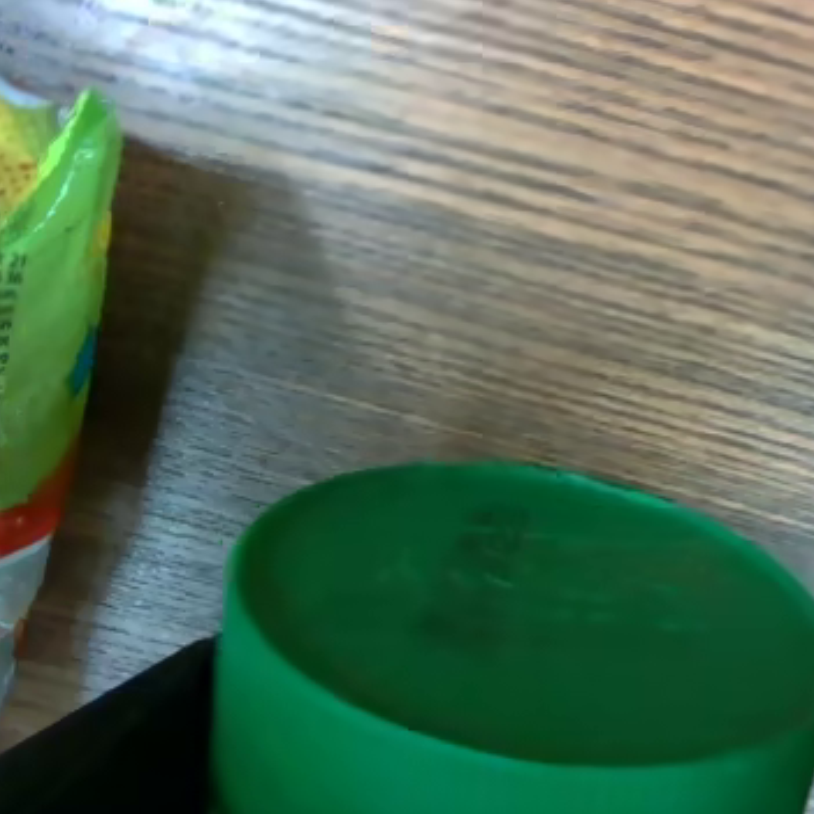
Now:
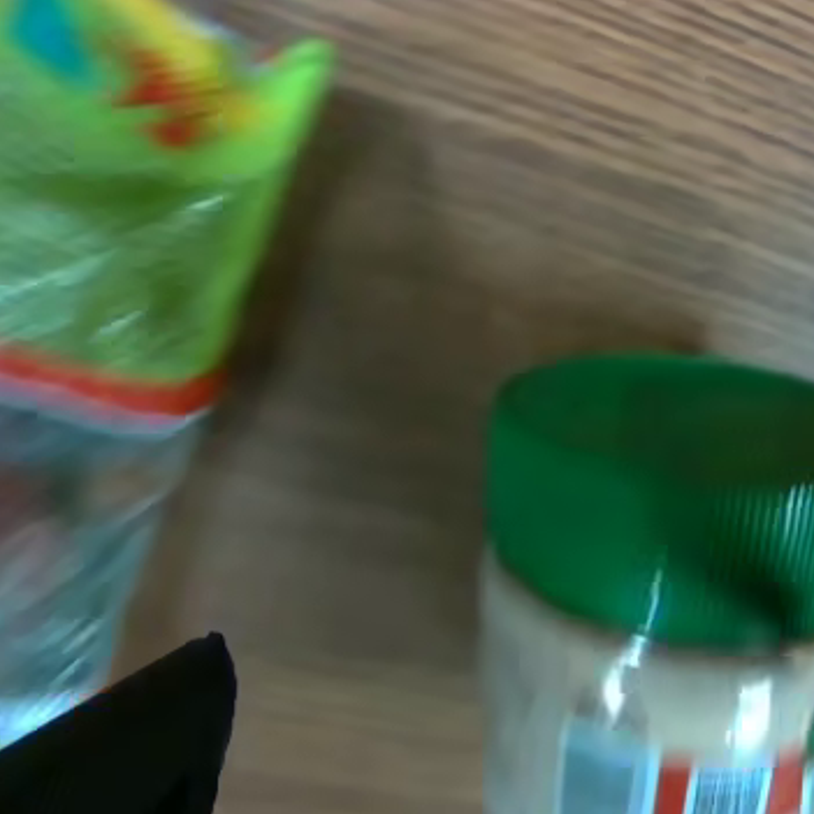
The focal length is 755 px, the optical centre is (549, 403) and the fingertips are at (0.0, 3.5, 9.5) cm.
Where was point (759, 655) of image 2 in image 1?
out of view
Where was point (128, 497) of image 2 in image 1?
out of view
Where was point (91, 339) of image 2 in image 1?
out of view
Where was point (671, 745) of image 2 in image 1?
out of view
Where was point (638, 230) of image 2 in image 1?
[588, 312]
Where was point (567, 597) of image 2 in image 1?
out of view
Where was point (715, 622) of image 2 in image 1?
out of view
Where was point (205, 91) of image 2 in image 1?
[6, 167]
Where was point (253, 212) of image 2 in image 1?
[52, 298]
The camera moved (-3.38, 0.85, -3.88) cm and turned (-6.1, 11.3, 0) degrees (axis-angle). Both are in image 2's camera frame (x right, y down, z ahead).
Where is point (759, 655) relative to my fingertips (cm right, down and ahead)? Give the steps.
In image 1: out of view, so can't triangulate
Depth by eye ≈ 10.2 cm
Right of the camera = (x − centre x) × depth / focal length = (759 − 549) × 10.2 / 755 = 2.8 cm
Down from the camera = (y − centre y) × depth / focal length = (655 − 403) × 10.2 / 755 = 3.4 cm
Offset = (right, down, depth) − fingertips = (2.8, 3.4, 10.2) − (0.0, 3.5, 9.5) = (2.8, -0.1, 0.7) cm
Between the fingers? maybe
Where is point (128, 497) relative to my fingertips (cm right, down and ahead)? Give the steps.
In image 1: out of view, so can't triangulate
Depth by eye ≈ 13.1 cm
Right of the camera = (x − centre x) × depth / focal length = (128 − 549) × 13.1 / 755 = -7.3 cm
Down from the camera = (y − centre y) × depth / focal length = (497 − 403) × 13.1 / 755 = 1.6 cm
Offset = (right, down, depth) − fingertips = (-7.3, 1.6, 13.1) − (0.0, 3.5, 9.5) = (-7.3, -1.9, 3.6) cm
Between the fingers? no
